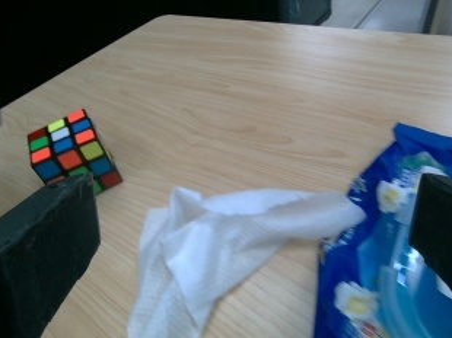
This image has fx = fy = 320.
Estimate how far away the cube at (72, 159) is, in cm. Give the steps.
Real size: about 5.5 cm
Edge pixels: (39, 176), (102, 144)
Apparent size = sqrt((102 - 39)^2 + (176 - 144)^2) = 71 px
Distance from the camera = focal length * real size / apparent size = 320 * 5.5 / 71 = 24.8 cm
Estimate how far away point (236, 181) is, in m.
0.28
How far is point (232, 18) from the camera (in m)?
1.41
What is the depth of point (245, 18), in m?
1.40
